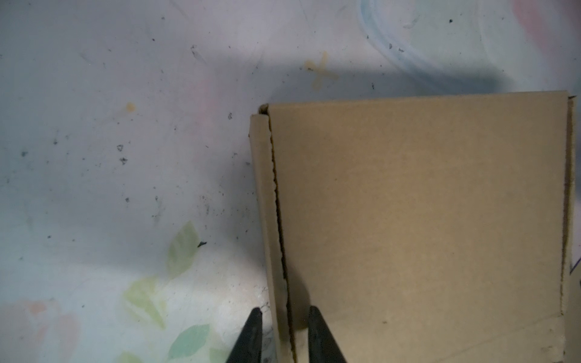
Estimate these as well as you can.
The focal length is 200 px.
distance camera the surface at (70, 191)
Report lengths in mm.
around 108 mm

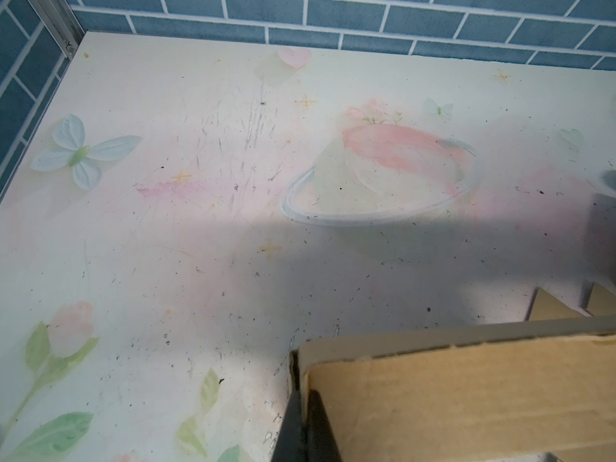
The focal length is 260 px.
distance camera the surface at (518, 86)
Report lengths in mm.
around 444 mm

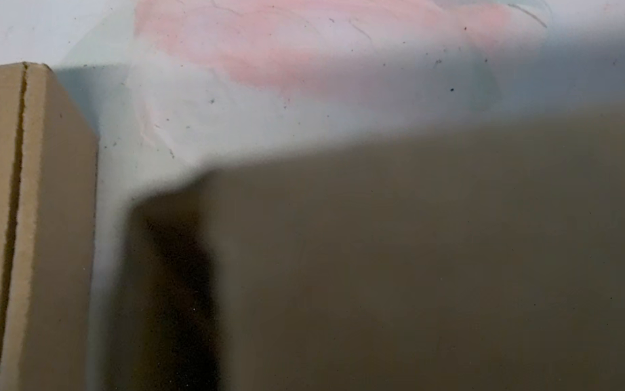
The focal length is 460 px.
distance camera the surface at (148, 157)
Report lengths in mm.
around 183 mm

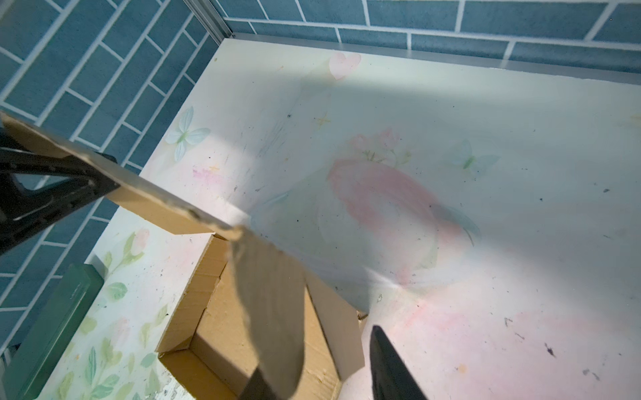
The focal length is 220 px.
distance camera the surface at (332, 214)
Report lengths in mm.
around 282 mm

